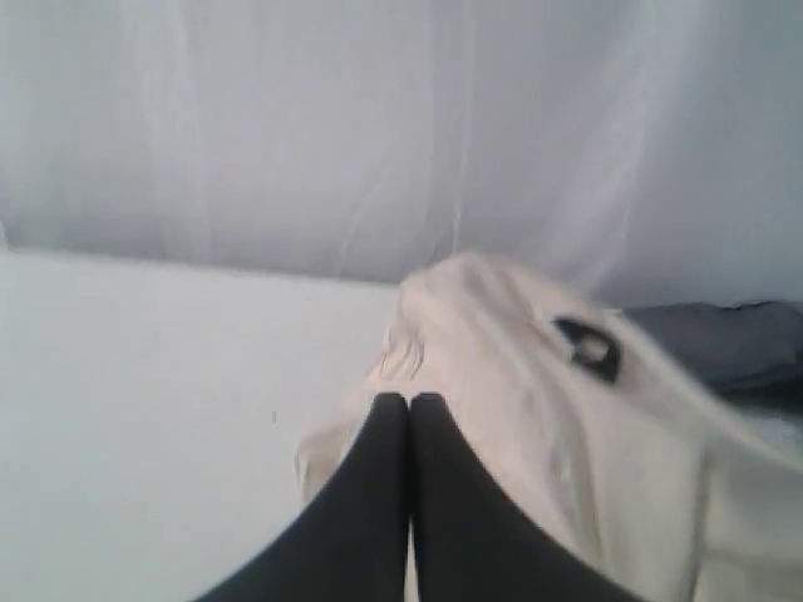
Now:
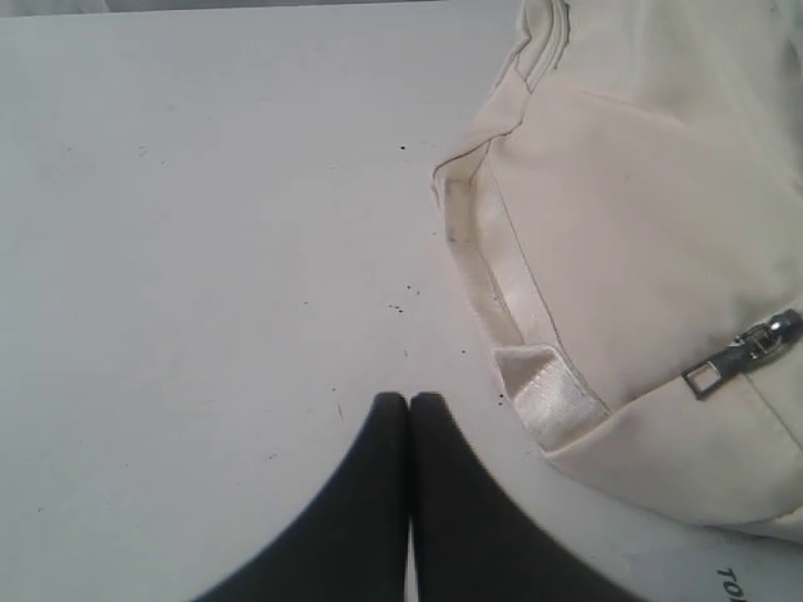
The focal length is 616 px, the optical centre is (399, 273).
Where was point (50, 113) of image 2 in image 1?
out of view
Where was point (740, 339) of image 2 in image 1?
out of view
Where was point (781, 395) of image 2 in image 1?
out of view
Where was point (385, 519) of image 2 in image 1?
on the gripper
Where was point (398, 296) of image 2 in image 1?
out of view
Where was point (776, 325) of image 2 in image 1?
out of view
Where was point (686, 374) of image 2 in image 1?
out of view
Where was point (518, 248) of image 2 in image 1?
hidden
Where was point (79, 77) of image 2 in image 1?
out of view
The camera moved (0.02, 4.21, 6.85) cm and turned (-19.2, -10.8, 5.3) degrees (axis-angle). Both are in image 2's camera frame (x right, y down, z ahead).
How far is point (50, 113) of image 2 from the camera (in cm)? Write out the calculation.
Same point in image 1: out of view, so can't triangulate
Depth by eye: about 51.3 cm
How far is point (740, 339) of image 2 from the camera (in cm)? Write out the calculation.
Same point in image 1: out of view, so can't triangulate
Depth by eye: about 20.9 cm
